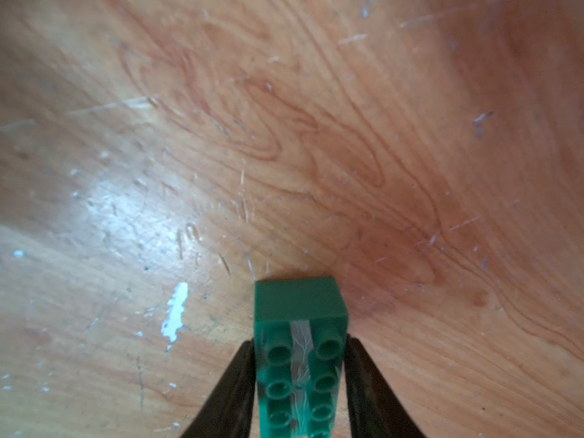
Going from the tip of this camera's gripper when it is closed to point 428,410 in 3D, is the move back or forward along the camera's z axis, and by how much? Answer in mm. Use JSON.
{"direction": "forward", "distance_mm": 52}

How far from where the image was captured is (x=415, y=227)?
9.4 cm

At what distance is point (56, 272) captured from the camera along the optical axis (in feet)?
0.276

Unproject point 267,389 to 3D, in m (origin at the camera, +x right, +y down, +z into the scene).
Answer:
(-0.008, 0.053, 0.083)

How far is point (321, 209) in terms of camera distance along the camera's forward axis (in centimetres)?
8.6

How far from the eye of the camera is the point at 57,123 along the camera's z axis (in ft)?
0.220

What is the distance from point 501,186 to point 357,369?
83mm

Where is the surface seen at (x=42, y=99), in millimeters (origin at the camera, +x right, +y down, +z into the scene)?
(-63, -29, 64)

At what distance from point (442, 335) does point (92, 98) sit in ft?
0.536

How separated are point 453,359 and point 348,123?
0.134 meters

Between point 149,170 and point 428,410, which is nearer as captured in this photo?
point 149,170

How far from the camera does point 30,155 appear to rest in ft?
0.227

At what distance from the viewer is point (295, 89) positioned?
6.9 centimetres

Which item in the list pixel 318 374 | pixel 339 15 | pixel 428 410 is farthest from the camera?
pixel 428 410

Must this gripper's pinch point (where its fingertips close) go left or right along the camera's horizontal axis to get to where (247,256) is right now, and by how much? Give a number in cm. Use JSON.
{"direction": "left", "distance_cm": 2.0}

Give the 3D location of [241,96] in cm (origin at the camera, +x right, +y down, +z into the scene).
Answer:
(-1.4, -3.2, 6.9)

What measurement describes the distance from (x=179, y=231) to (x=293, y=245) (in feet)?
0.128

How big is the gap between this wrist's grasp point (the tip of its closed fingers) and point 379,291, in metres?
0.039

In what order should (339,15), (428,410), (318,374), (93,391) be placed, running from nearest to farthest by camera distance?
(339,15), (318,374), (93,391), (428,410)

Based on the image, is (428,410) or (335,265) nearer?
(335,265)

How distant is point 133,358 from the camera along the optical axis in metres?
0.103

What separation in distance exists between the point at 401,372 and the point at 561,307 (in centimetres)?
9.0

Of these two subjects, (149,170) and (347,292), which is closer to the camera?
(149,170)

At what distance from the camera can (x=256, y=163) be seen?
7.7 centimetres

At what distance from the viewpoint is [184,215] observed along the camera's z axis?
0.081 meters

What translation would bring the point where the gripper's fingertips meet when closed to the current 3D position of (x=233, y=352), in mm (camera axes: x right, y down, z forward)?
(-29, 5, 12)

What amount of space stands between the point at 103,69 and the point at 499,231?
0.145 m
